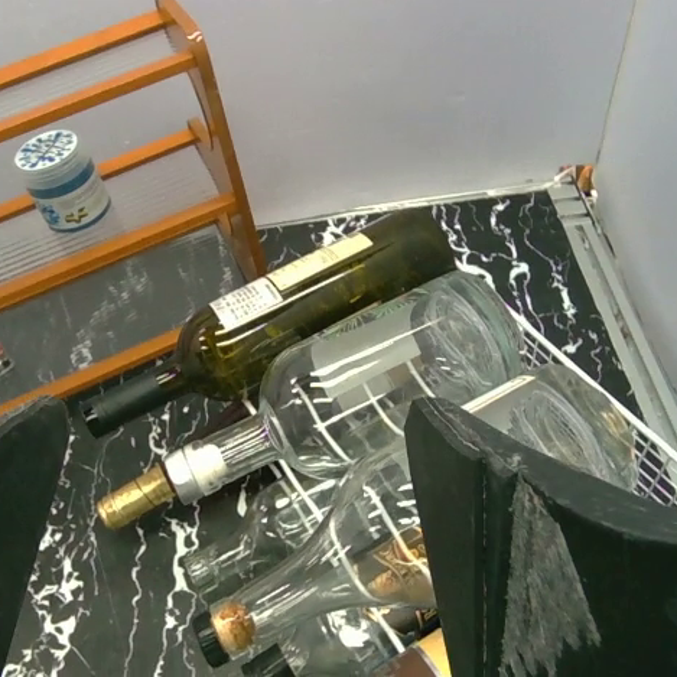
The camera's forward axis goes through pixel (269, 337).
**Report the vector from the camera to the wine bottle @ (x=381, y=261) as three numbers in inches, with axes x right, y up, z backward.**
3.1, 2.1, -17.6

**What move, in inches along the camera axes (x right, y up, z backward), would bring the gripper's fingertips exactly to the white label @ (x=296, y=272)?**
1.1, 2.5, -11.8

